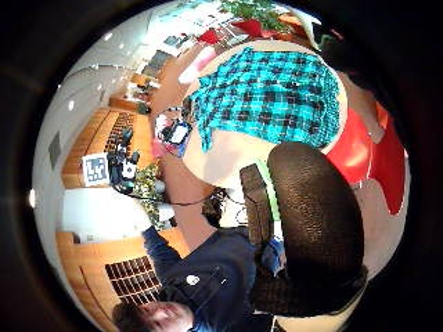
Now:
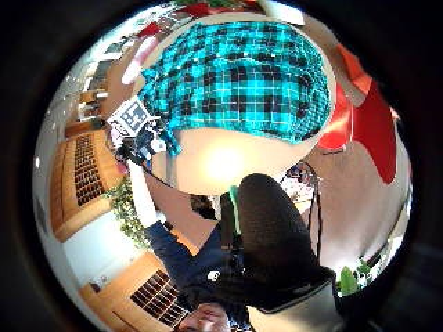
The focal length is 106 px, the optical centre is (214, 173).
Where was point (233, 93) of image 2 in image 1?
[262, 109]
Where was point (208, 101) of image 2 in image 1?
[243, 112]
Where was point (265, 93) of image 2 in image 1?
[286, 112]
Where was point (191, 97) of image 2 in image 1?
[232, 108]
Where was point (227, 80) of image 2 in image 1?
[260, 100]
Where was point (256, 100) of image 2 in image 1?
[278, 117]
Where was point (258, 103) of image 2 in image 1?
[279, 119]
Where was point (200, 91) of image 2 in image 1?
[239, 104]
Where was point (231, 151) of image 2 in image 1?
[251, 152]
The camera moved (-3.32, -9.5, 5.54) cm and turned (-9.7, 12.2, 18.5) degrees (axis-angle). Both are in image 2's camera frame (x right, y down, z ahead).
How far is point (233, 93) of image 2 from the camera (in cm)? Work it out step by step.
Match in image 1: (262, 109)
Lens distortion: too large to triangulate
Depth ≈ 24.0 cm
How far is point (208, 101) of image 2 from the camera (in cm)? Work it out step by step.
Match in image 1: (243, 112)
Lens distortion: too large to triangulate
Depth ≈ 27.6 cm
